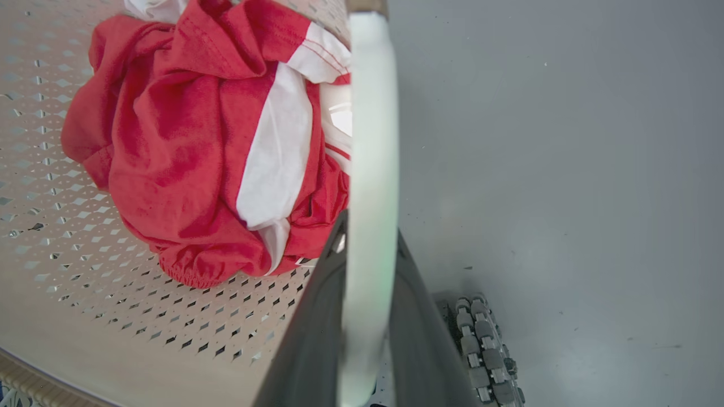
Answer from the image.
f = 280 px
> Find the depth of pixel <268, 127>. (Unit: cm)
~19.7 cm
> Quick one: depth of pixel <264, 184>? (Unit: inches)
~8.1 in
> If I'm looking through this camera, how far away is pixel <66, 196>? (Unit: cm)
~22.5 cm
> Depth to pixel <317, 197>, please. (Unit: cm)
~22.7 cm
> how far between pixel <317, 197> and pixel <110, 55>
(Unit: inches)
~7.3 in
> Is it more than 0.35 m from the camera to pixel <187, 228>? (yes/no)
No
